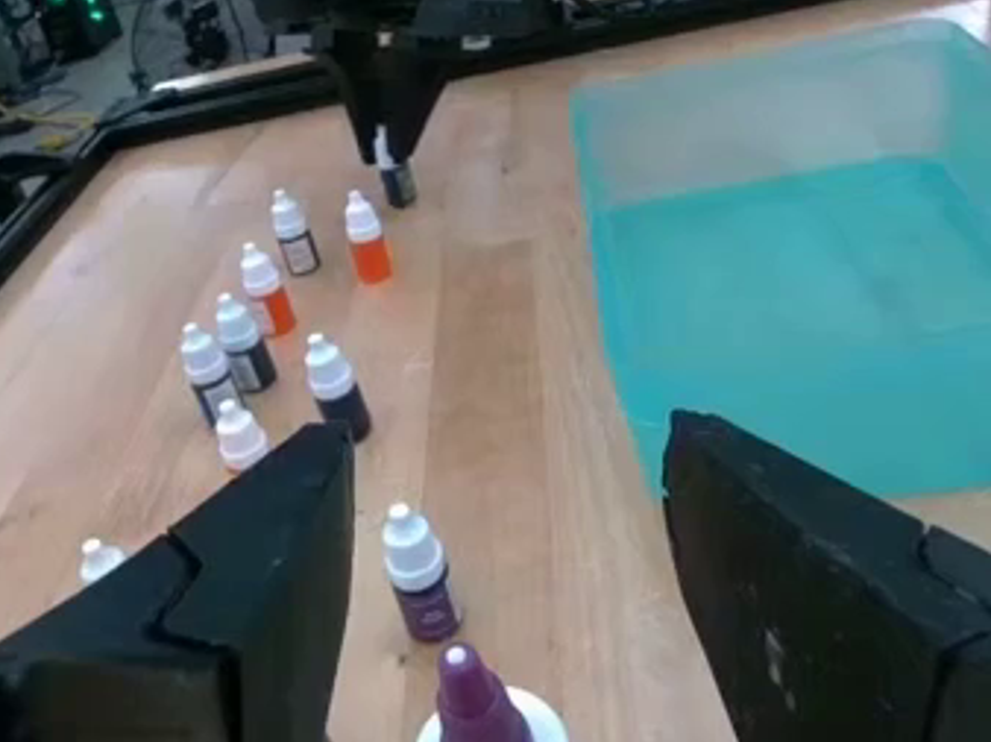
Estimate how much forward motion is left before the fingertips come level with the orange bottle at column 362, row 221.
roughly 0.380 metres

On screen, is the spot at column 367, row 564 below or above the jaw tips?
below

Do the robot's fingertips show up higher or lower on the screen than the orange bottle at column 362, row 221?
lower

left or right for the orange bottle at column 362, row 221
left

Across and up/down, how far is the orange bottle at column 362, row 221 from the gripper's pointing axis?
0.038 metres to the left, then 0.088 metres down

